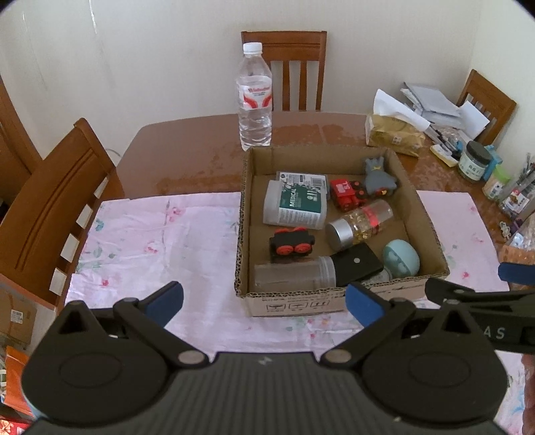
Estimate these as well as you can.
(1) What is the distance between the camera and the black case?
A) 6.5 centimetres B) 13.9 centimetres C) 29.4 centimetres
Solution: C
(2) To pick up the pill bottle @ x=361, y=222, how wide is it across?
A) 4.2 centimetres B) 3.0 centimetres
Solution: A
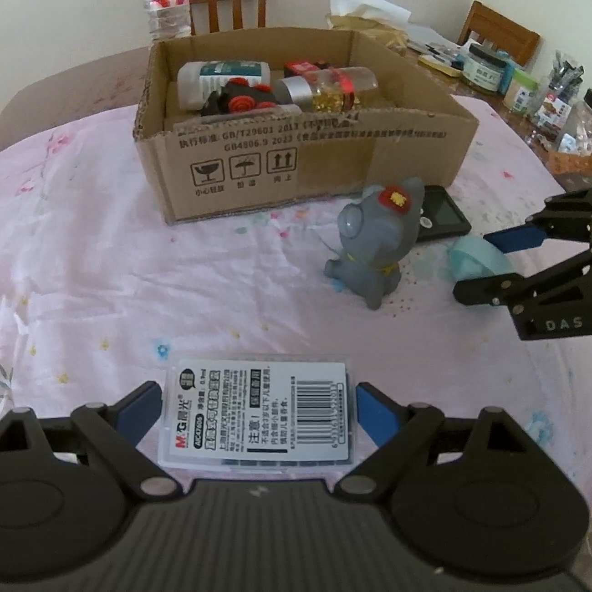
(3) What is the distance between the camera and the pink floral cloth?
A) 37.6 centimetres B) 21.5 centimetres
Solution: B
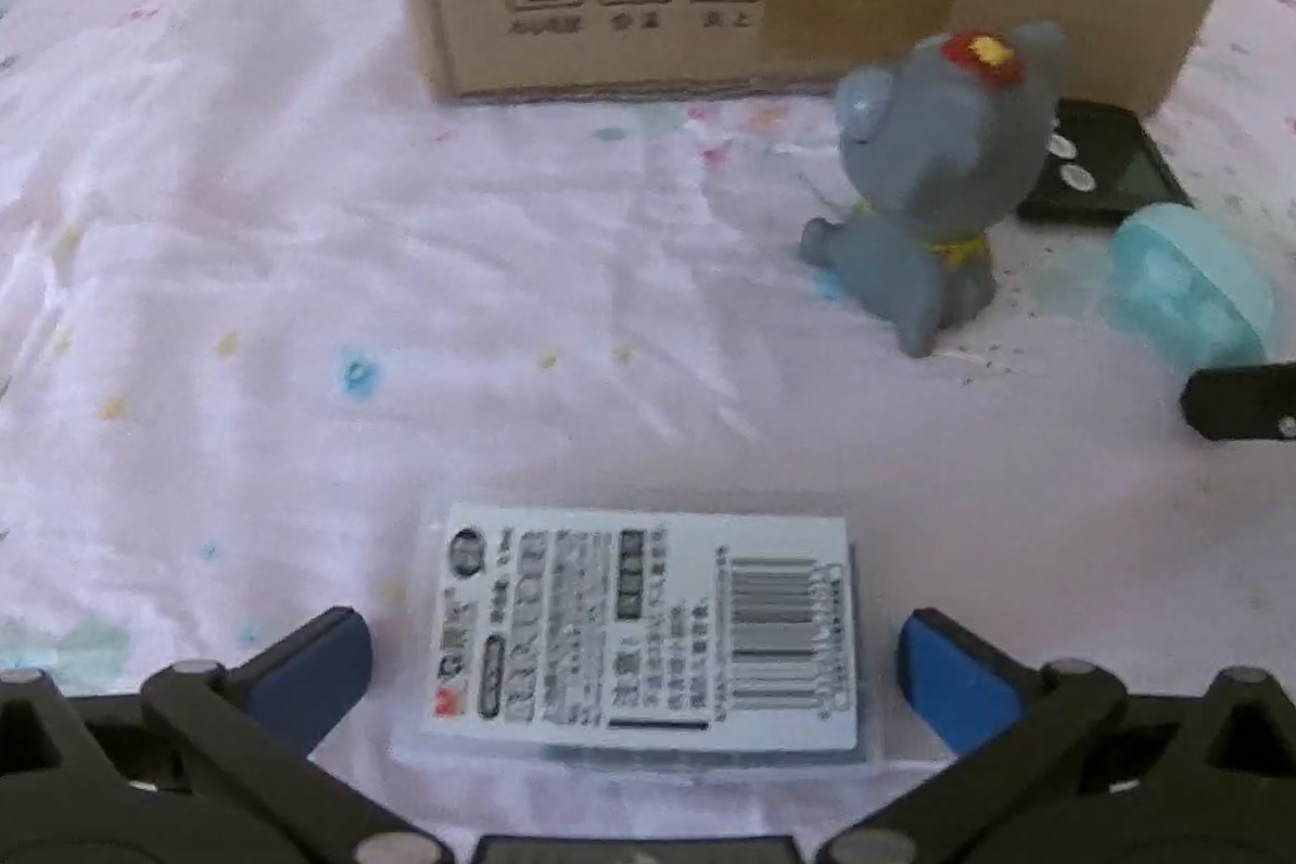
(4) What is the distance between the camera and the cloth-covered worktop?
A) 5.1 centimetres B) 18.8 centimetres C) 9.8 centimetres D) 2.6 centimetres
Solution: B
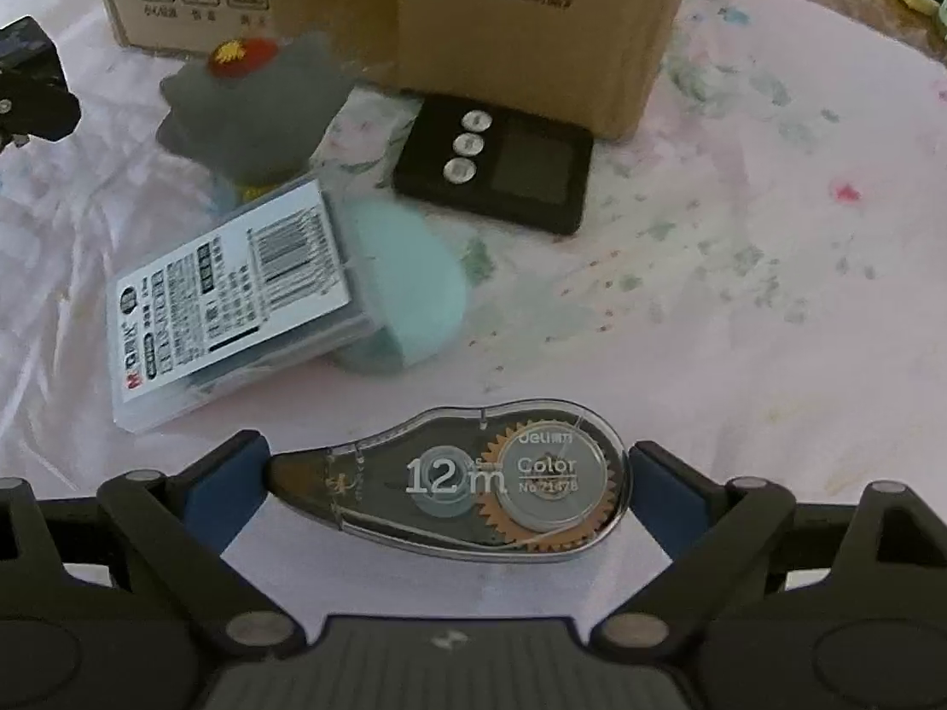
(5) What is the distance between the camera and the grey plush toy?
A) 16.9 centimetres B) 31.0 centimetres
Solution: A
